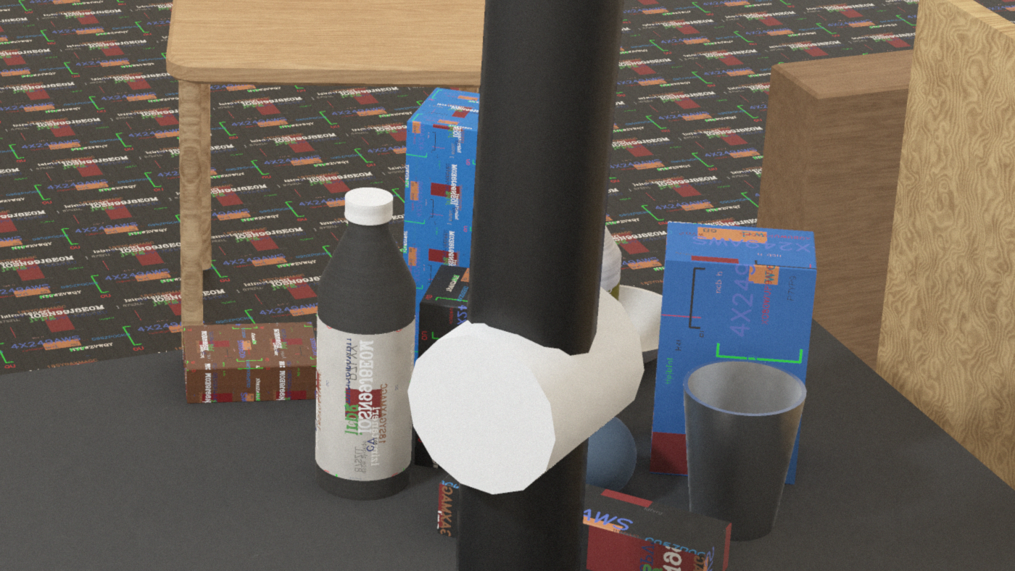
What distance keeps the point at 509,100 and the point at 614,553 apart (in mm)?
376

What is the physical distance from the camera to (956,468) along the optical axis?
5.662 ft

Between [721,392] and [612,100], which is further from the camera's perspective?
[721,392]

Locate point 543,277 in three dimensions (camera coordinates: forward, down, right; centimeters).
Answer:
(133.3, -0.4, 1.9)

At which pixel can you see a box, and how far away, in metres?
(249, 362), 1.763 metres

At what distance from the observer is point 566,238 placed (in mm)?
1327

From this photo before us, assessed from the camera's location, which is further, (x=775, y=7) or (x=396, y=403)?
(x=775, y=7)

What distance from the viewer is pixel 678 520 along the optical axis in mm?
1570

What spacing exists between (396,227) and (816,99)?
1.135m

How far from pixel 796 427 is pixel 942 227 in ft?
1.451

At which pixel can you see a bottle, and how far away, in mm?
(365, 357), 1607 mm

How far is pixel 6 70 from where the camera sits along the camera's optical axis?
4.390m

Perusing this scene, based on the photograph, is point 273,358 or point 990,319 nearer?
point 273,358

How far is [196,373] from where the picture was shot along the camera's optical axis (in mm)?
1753

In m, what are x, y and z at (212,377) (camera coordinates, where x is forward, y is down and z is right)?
(1.756, 0.064, -0.205)

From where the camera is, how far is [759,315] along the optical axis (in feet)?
5.395

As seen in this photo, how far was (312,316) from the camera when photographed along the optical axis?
11.667ft

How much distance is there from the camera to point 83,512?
5.319 feet

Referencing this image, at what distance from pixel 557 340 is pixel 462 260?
42.4 centimetres
